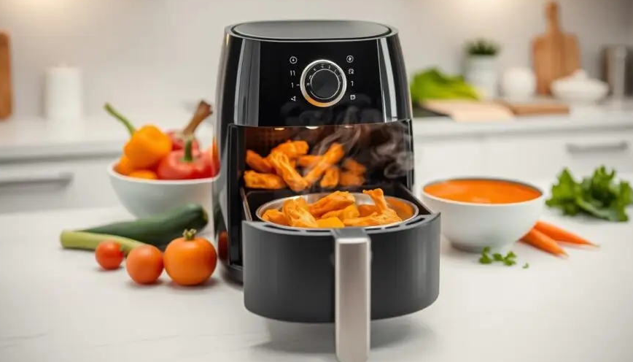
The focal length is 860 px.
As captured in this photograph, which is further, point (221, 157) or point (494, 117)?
point (494, 117)

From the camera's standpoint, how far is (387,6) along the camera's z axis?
3341 millimetres

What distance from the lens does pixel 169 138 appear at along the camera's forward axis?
147 cm

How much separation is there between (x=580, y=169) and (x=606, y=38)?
3.03 ft

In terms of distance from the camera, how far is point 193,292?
1146 mm

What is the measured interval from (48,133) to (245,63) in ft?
5.88

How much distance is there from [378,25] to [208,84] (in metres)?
2.06

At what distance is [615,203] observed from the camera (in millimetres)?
1465

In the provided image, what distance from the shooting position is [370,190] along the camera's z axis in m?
1.18

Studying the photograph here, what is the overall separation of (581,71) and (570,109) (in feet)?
0.93

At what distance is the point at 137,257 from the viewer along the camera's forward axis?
1.15 metres

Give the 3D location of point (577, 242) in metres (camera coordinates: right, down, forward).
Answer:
(0.40, 0.10, 1.33)

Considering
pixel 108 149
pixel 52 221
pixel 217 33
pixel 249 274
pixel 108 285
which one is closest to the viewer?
pixel 249 274

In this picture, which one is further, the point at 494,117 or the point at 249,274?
the point at 494,117

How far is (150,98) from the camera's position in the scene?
3179 mm

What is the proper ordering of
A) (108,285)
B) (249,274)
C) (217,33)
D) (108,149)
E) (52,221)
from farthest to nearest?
(217,33)
(108,149)
(52,221)
(108,285)
(249,274)

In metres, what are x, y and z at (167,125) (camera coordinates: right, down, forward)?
(-0.50, -0.18, 2.86)

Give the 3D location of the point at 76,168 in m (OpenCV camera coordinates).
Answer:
(-0.72, -0.04, 2.59)

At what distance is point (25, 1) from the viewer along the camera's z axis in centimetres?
301

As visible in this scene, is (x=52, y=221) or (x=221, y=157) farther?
(x=52, y=221)

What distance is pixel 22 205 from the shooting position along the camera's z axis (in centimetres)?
257

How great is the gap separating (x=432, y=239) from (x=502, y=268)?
11.7 inches

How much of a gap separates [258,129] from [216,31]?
208 cm
